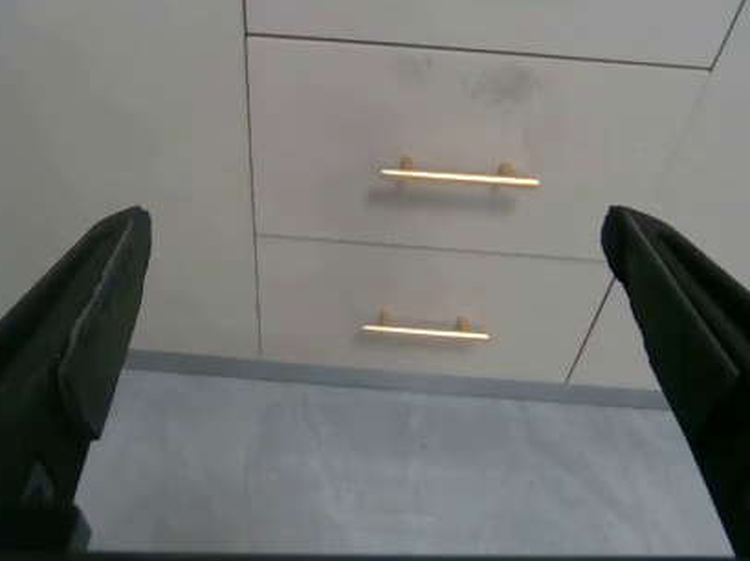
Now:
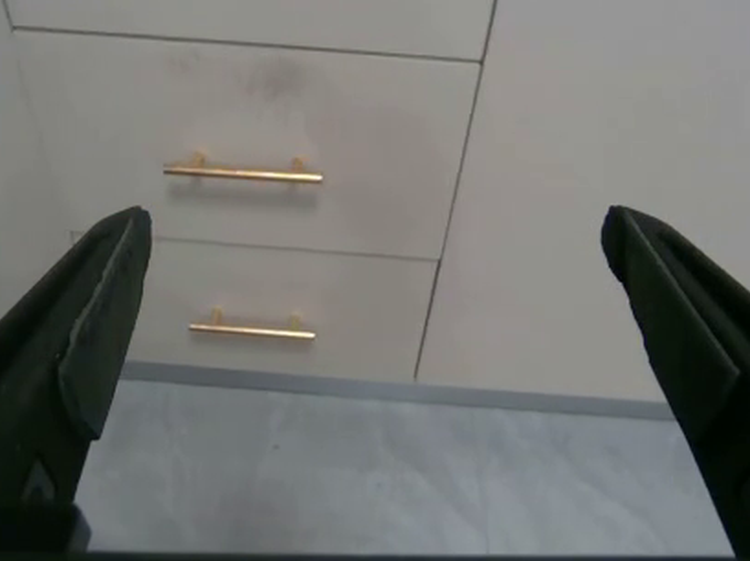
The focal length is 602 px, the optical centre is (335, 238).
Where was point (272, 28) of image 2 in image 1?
[512, 35]
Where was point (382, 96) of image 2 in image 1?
[603, 103]
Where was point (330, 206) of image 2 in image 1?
[522, 210]
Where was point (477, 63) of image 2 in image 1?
[707, 70]
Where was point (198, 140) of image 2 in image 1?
[407, 143]
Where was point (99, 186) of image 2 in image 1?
[292, 187]
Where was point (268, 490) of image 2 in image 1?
[426, 490]
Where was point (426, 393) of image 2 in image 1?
[559, 394]
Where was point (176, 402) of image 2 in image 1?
[318, 403]
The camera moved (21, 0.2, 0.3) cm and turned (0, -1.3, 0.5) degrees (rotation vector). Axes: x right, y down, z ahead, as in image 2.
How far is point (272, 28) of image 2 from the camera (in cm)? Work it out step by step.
Same point in image 1: (512, 35)
Lens distortion: small
With the camera's turn undone = (512, 35) rotated by (0, 1.3, -0.5) degrees = (525, 32)
Parallax in x = 525 - 272 = 253 px
Pixels from centre = 525 - 335 = 190 px
Depth = (focal length * move right - pixels from centre * move ahead) / parallax = (602 * 21 - 190 * 0.3) / 253 = (12642 - 57) / 253 = 12585 / 253 = 49.7 cm
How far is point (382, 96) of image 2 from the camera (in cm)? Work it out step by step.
Same point in image 1: (603, 103)
Lens distortion: small
With the camera's turn undone = (603, 103) rotated by (0, 1.3, -0.5) degrees = (618, 99)
Parallax in x = 618 - 382 = 236 px
Pixels from centre = 618 - 335 = 283 px
Depth = (focal length * move right - pixels from centre * move ahead) / parallax = (602 * 21 - 283 * 0.3) / 236 = (12642 - 84.9) / 236 = 12557.1 / 236 = 53.2 cm
